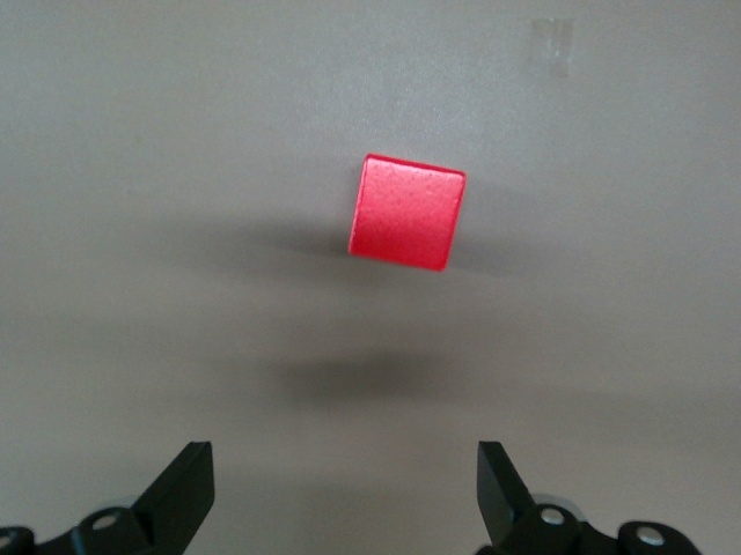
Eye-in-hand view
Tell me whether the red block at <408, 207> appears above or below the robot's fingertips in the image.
Above
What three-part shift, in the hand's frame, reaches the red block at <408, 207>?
Right by 0.026 m, then up by 0.093 m, then forward by 0.059 m
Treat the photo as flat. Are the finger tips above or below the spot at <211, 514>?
Above
